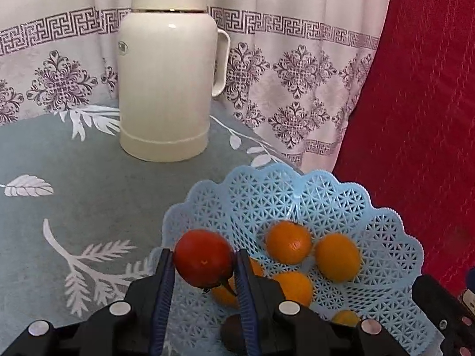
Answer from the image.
Width of the red tomato at [204, 258] please. Answer in centimeters. Roughly is fine.
Answer: ~3 cm
Do you think the leaf-patterned grey cloth at [29, 220] or the red tomato at [204, 258] is closer to the camera?
Answer: the red tomato
I want to know how far the cream thermos flask at [172, 50] is from the camera. Answer in centimeters. Roughly is fine.
Answer: ~26 cm
